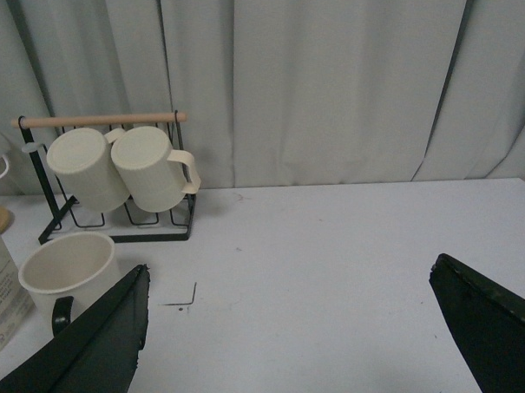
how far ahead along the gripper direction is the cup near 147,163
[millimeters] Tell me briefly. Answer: 303 millimetres ahead.
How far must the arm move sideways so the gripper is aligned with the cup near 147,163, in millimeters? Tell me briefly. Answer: Close to 130 millimetres to the left.
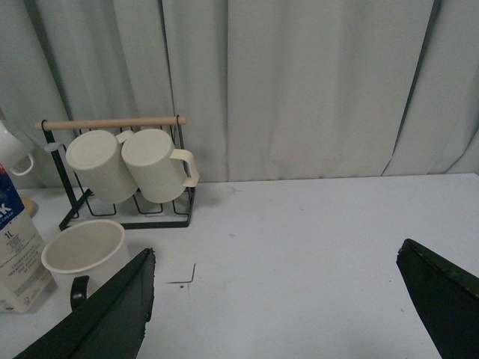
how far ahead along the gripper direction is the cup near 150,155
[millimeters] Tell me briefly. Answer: 310 millimetres ahead.
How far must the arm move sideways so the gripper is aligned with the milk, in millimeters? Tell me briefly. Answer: Close to 272 millimetres to the left.
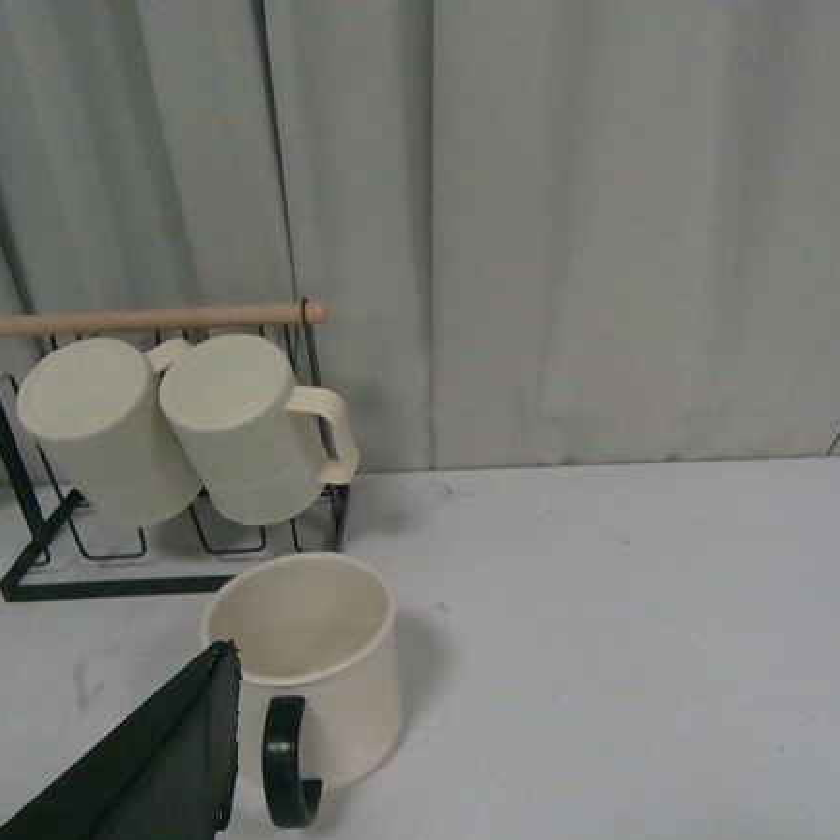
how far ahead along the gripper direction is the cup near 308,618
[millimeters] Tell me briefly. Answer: 260 millimetres ahead.
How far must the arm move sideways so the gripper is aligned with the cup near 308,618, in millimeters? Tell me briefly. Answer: Close to 95 millimetres to the left.
